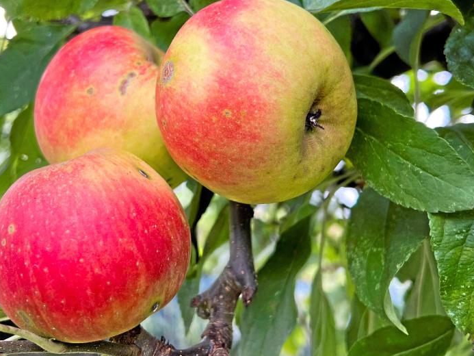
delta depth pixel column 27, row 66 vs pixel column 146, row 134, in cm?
7.9 centimeters

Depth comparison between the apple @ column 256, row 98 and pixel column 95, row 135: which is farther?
pixel column 95, row 135

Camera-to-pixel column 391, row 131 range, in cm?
34.4 centimeters

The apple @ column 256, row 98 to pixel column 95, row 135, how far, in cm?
8.1 centimeters

